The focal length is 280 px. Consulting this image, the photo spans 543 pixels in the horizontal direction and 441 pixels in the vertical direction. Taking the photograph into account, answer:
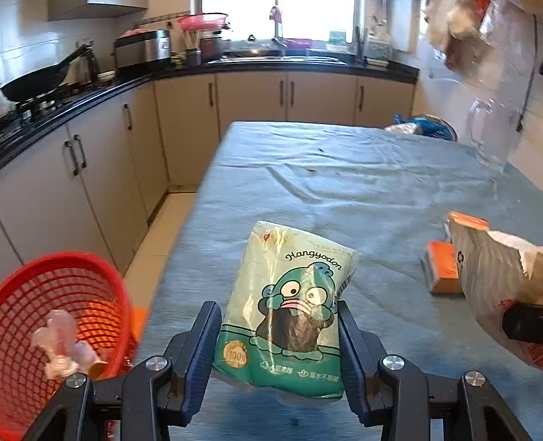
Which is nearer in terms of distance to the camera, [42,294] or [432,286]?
[432,286]

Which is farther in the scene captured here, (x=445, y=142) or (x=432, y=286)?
(x=445, y=142)

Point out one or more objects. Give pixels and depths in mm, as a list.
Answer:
- red basket (47, 338): 215 mm

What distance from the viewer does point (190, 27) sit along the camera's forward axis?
1.421 m

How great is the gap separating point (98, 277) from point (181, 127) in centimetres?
141.7

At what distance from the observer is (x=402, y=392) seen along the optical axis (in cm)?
6.0

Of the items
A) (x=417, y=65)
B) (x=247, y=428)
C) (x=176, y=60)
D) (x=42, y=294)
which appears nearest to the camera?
(x=247, y=428)

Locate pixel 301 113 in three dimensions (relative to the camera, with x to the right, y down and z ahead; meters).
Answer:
(0.155, -0.572, 1.425)

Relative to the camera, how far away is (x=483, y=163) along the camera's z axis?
1.628 feet

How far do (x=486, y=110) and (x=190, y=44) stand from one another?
140.7cm

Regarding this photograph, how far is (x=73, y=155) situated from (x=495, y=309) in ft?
3.475

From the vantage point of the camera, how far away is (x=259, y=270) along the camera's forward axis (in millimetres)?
119

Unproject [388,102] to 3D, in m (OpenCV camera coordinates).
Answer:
(0.630, -0.651, 1.353)

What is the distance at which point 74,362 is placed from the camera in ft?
0.732

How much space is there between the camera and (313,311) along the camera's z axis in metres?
0.103

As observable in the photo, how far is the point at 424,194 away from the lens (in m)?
0.361

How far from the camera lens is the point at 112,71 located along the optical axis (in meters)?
1.263

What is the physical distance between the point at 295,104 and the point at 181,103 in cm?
61.1
